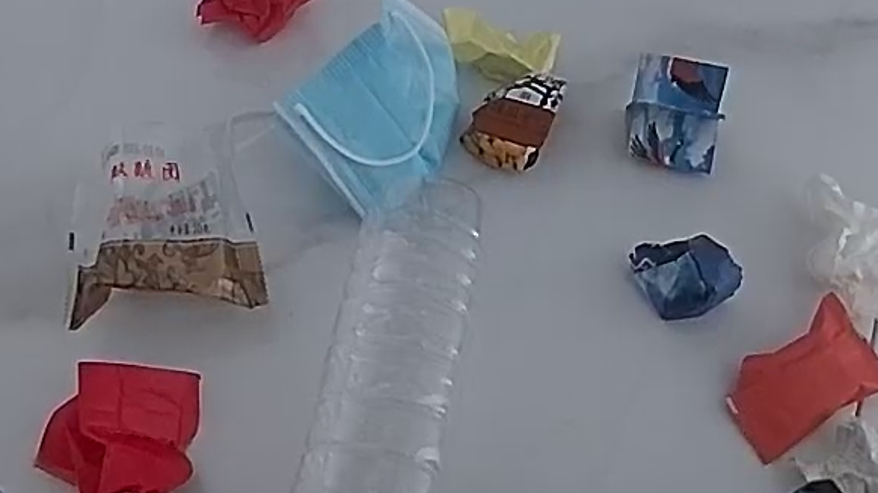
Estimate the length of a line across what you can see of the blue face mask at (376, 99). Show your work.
True size ≈ 8.0 cm
Edges: (330, 56), (443, 162)
Size in pixels = √((443 - 330)² + (162 - 56)²) = 155 px
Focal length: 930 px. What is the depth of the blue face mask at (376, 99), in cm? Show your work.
Depth = focal length · true size / size in pixels = 930 · 8.0 / 155 = 48.0 cm
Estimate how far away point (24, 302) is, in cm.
45.2
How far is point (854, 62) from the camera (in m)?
0.543
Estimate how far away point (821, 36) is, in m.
0.558
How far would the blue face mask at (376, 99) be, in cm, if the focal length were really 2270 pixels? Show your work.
Depth = focal length · true size / size in pixels = 2270 · 8.0 / 155 = 117.2 cm
